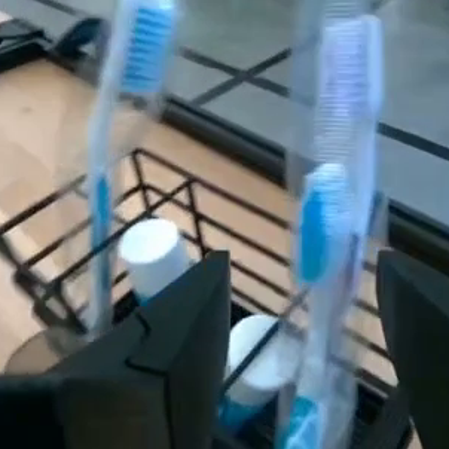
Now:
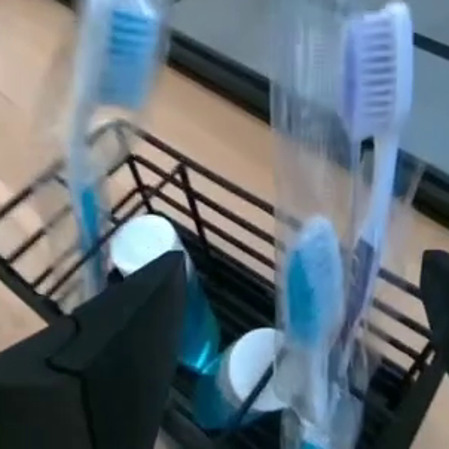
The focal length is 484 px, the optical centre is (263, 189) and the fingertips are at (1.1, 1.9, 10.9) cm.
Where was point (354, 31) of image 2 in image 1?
[331, 34]
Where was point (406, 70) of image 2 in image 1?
[377, 70]
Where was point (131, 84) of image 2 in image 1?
[150, 71]
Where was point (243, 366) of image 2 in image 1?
[239, 345]
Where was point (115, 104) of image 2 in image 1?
[133, 100]
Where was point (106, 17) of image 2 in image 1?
[132, 12]
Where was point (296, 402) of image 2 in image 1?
[297, 370]
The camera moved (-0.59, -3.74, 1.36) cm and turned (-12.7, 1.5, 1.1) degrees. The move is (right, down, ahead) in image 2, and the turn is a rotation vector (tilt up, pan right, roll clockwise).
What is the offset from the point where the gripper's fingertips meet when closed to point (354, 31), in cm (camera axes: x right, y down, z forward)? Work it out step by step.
Same point in image 1: (331, 34)
Lens distortion: small
Corrected for the turn = (331, 34) rotated by (12.7, -1.5, -1.1) degrees = (320, -96)
Parallax in y = -96 − 31 = -127 px
Pixels from centre = -96 − 189 = -285 px
Depth = (focal length × move down − pixels from centre × move ahead) / parallax = (484 × (-3.74) − (-285) × 1.36) / (-127) = (-1810.16 − (-387.6)) / (-127) = -1422.56 / (-127) = 11.2 cm
Right of the camera = (x − centre x) × depth / focal length = (354 − 263) × 11.2 / 484 = 2.1 cm
Down from the camera = (y − centre y) × depth / focal length = (31 − 189) × 11.2 / 484 = -3.7 cm
Offset = (right, down, depth) − fingertips = (2.1, -3.7, 11.2) − (1.1, 1.9, 10.9) = (1.0, -5.6, 0.3) cm
If I closed now, would that point be between the fingertips? no
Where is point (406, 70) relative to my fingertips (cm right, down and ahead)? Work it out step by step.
Same point in image 1: (377, 70)
Lens distortion: small
Corrected for the turn = (377, 70) rotated by (12.7, -1.5, -1.1) degrees = (369, -54)
Parallax in y = -54 − 70 = -124 px
Pixels from centre = -54 − 189 = -243 px
Depth = (focal length × move down − pixels from centre × move ahead) / parallax = (484 × (-3.74) − (-243) × 1.36) / (-124) = (-1810.16 − (-330.48)) / (-124) = -1479.68 / (-124) = 11.9 cm
Right of the camera = (x − centre x) × depth / focal length = (406 − 263) × 11.9 / 484 = 3.5 cm
Down from the camera = (y − centre y) × depth / focal length = (70 − 189) × 11.9 / 484 = -2.9 cm
Offset = (right, down, depth) − fingertips = (3.5, -2.9, 11.9) − (1.1, 1.9, 10.9) = (2.4, -4.8, 1.0) cm
If I closed now, would that point be between the fingertips? no
